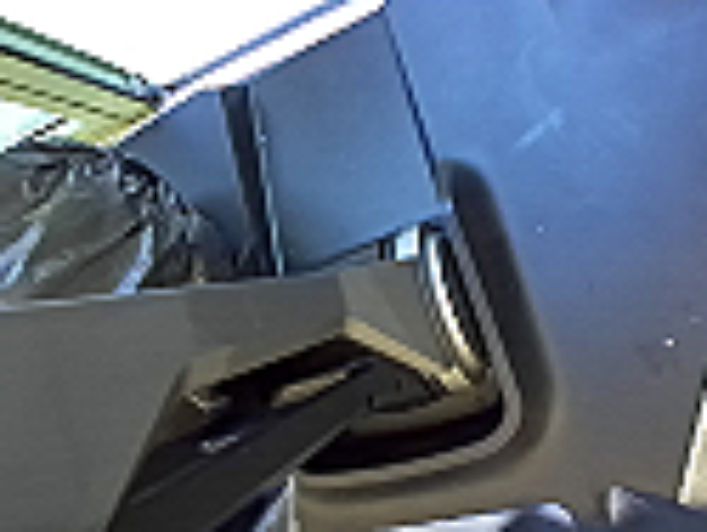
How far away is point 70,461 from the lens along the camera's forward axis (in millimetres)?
122

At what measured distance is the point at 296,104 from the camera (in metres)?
0.58

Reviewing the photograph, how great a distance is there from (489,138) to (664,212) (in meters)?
0.14

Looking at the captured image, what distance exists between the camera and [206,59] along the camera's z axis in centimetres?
94.0

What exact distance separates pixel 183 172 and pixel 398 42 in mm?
288

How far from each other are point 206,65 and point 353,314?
83.1 centimetres

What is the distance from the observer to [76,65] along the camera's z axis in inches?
32.43

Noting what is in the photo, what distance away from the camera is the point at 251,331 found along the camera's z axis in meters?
0.19

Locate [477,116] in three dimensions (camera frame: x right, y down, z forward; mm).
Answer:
(104, -125, 421)

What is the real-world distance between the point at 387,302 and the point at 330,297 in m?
0.05

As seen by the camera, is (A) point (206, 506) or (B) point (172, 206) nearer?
(A) point (206, 506)

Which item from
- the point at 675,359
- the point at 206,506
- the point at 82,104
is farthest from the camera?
the point at 82,104

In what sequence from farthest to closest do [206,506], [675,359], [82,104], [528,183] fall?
[82,104] → [528,183] → [675,359] → [206,506]

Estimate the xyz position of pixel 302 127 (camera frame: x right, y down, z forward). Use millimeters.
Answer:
(-55, -153, 569)

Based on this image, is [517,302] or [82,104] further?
[82,104]

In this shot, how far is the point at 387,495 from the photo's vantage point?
1.336ft

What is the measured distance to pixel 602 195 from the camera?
0.37 m

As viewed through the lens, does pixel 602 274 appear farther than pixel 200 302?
Yes

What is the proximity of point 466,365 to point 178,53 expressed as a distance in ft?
2.73

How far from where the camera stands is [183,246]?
0.38 meters

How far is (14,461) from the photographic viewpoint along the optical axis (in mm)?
112

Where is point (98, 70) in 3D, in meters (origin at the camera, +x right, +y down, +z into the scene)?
(-0.420, -0.325, 0.874)

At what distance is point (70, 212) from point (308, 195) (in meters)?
0.25
